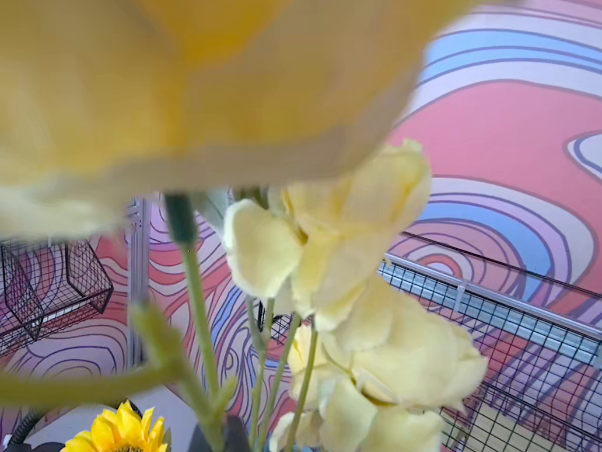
Let me know the depth of point x=554, y=209. Tell me briefly.
508 mm from the camera.

Determine whether point x=549, y=275 is positioned farther from the camera than point x=235, y=422.
Yes

What is the depth value of point x=203, y=394? Tell me briefly.
About 71 mm from the camera.

Does point x=428, y=258 appear closer to the camera than point x=89, y=292 in this picture?
Yes

1000 mm: is point x=499, y=215 farther than that from the camera?
No

I want to know how far point x=499, y=215 is from point x=89, y=292. Tell me briefly.
Looks like 710 mm.

